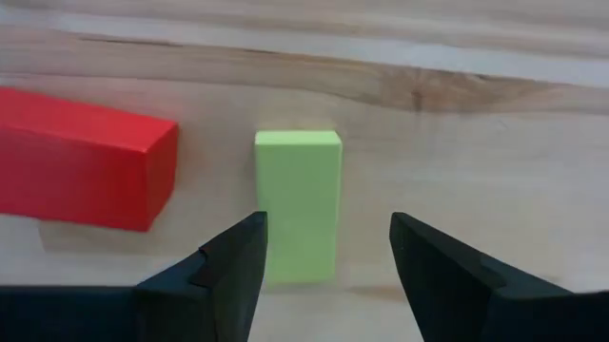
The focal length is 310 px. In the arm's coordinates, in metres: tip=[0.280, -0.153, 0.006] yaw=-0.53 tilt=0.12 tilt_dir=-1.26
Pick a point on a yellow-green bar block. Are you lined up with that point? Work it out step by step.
Yellow-green bar block: at (297, 203)
Where the gripper would land: (332, 217)
Offset right in the image ≈ -0.012 m
Offset up in the image ≈ 0.007 m
Image right, in the arm's axes = (cos(yaw), sin(yaw)) = (cos(-0.53), sin(-0.53)) = (0.863, -0.506)
Image up, in the arm's axes = (-sin(yaw), cos(yaw)) = (0.506, 0.863)
Move = offset right × image right + offset up × image up = -0.012 × (0.863, -0.506) + 0.007 × (0.506, 0.863) = (-0.007, 0.012) m
New position = tip + move = (0.280, -0.153) + (-0.007, 0.012) = (0.273, -0.141) m
Distance to move = √((-0.007)² + 0.012²) = 0.014 m
Lined up (within 0.02 m)? 0.014 < 0.02, so yes
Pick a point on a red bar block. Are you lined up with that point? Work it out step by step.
Red bar block: at (87, 161)
Where the gripper would land: (332, 217)
Offset right in the image ≈ -0.071 m
Offset up in the image ≈ 0.032 m
Image right, in the arm's axes = (cos(yaw), sin(yaw)) = (cos(-0.53), sin(-0.53)) = (0.863, -0.506)
Image up, in the arm's axes = (-sin(yaw), cos(yaw)) = (0.506, 0.863)
Move = offset right × image right + offset up × image up = -0.071 × (0.863, -0.506) + 0.032 × (0.506, 0.863) = (-0.045, 0.064) m
New position = tip + move = (0.280, -0.153) + (-0.045, 0.064) = (0.235, -0.089) m
Distance to move = √((-0.045)² + 0.064²) = 0.078 m
Lined up (within 0.02 m)? 0.078 ≥ 0.02, so no
